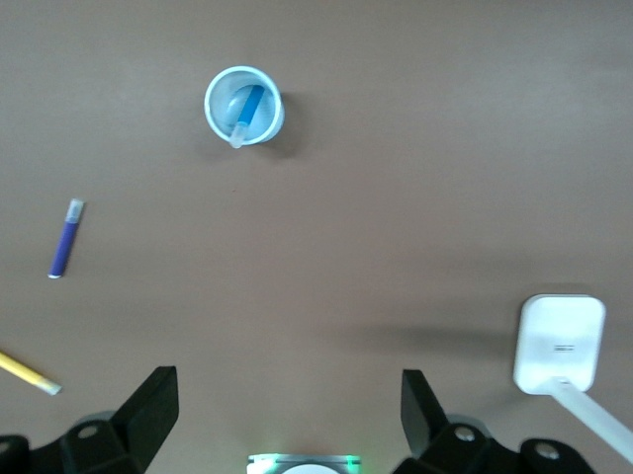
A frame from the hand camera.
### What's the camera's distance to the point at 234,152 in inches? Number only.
22.1

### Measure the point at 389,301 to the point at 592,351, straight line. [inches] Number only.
13.1

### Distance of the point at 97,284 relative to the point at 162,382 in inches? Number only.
22.0

